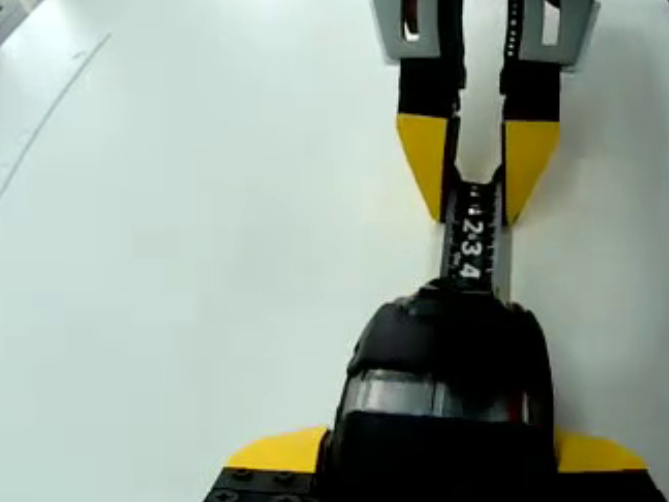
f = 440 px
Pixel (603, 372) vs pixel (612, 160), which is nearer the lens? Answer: pixel (603, 372)
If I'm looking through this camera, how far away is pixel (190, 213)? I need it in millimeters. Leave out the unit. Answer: 234
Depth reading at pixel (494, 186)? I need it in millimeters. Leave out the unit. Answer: 178
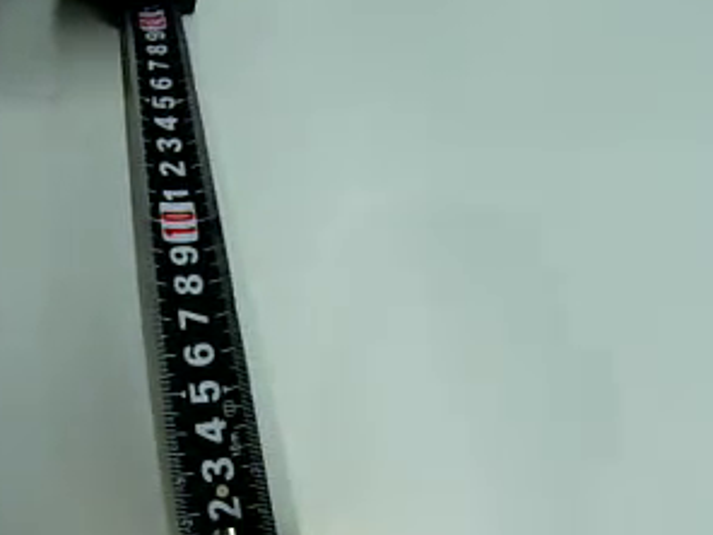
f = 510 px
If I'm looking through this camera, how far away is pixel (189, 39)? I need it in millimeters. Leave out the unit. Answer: 189
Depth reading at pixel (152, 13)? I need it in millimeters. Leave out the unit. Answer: 176
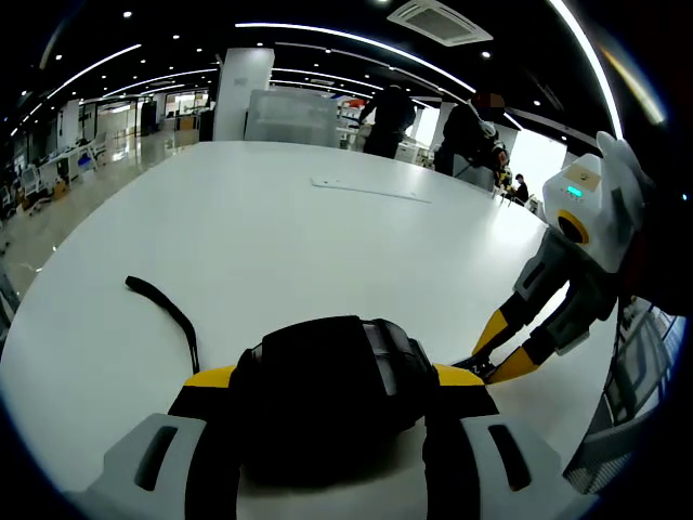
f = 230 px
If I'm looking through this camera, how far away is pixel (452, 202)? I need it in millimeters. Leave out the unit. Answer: 607
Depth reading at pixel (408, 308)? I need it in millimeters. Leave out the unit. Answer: 216
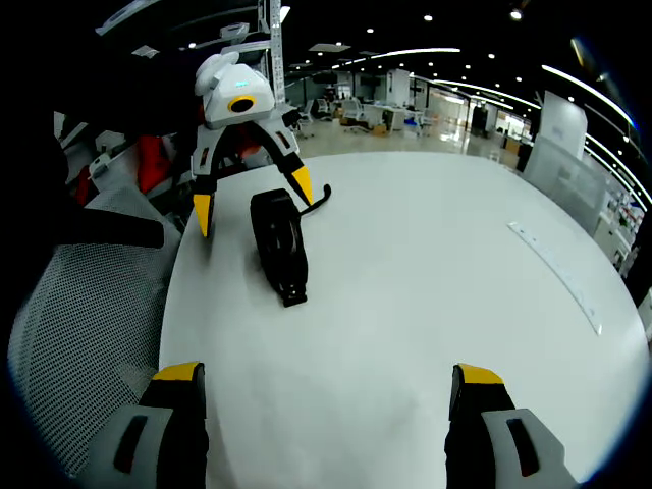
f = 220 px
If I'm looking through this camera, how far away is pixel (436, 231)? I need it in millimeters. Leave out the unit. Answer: 286
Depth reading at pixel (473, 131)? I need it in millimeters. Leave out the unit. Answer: 3803
